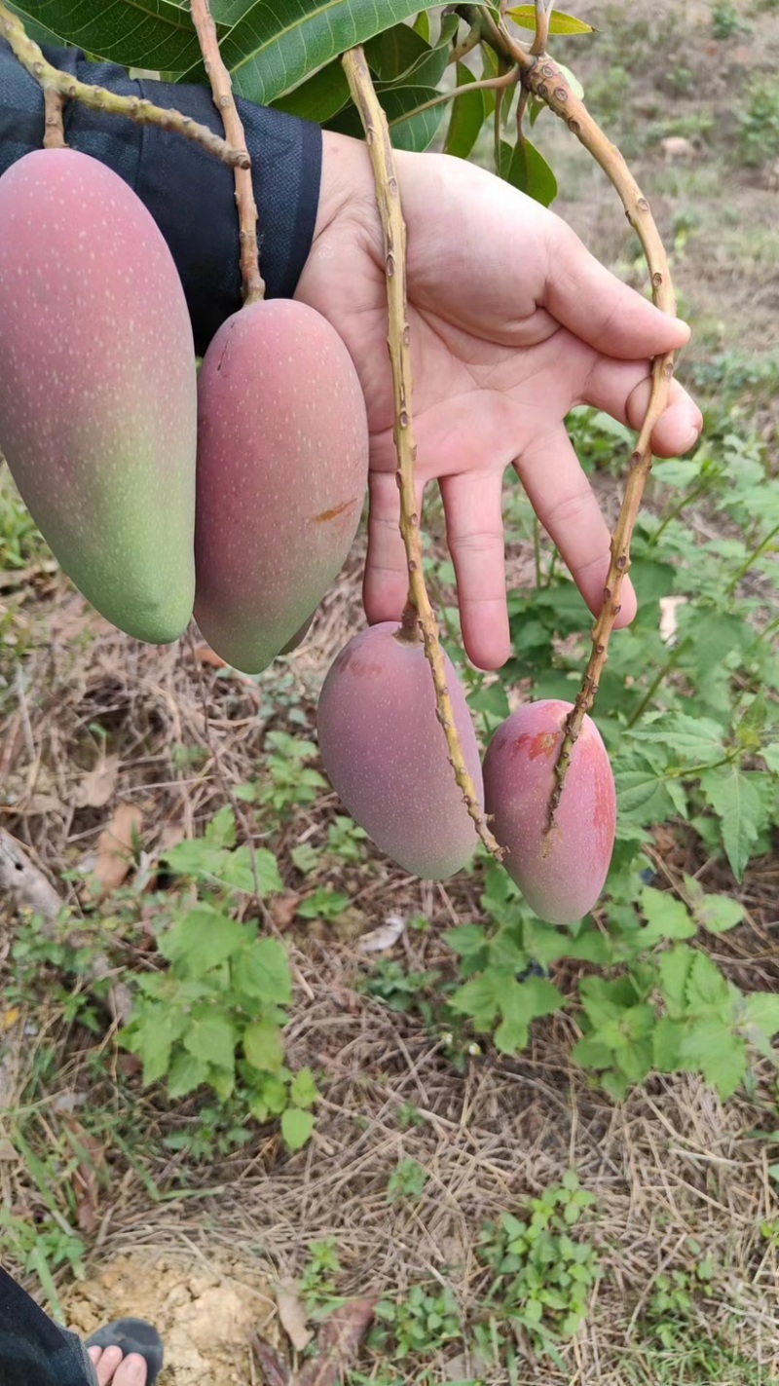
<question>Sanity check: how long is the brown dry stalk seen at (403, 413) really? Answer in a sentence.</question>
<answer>In real life, the brown dry stalk seen at (403, 413) is about 11in long.</answer>
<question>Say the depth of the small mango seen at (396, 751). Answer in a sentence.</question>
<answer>The small mango seen at (396, 751) lies at roughly 20in from the camera.</answer>
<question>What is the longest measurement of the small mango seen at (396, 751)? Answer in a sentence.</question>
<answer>At its longest, the small mango seen at (396, 751) measures roughly 4in.</answer>
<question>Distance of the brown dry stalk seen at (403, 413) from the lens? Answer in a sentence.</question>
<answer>The brown dry stalk seen at (403, 413) is at a depth of 18in.</answer>
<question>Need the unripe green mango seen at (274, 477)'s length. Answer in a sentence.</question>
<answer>At its longest, the unripe green mango seen at (274, 477) measures roughly 5in.</answer>
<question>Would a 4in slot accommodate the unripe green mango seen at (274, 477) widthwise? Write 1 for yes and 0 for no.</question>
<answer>1</answer>
